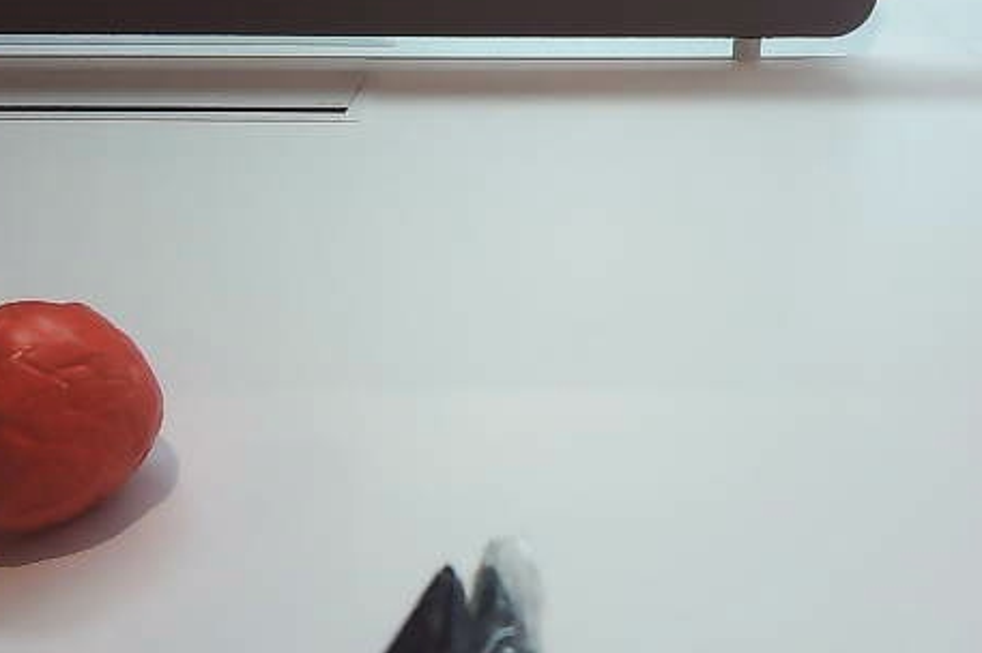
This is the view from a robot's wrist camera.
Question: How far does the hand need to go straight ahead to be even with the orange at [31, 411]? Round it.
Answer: ~16 cm.

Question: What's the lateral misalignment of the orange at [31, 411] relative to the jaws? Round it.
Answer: Left: 16 cm.

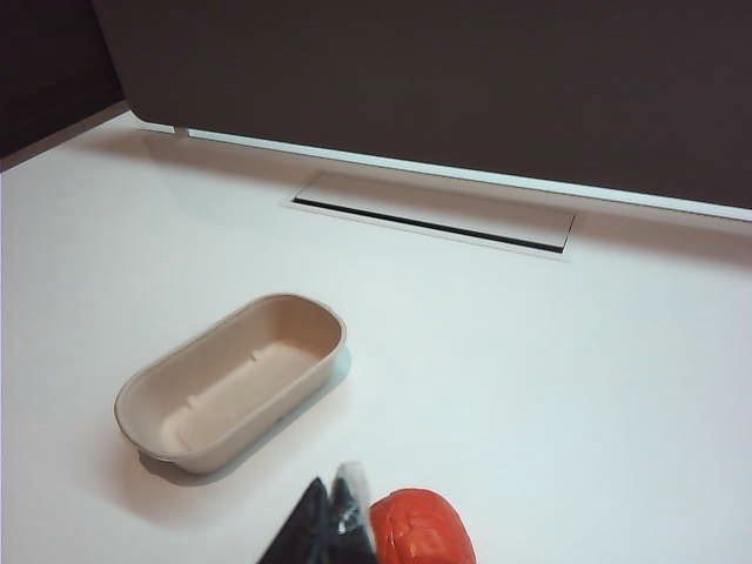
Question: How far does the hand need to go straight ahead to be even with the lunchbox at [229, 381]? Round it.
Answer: ~30 cm.

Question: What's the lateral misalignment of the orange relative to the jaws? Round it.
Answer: Right: 3 cm.

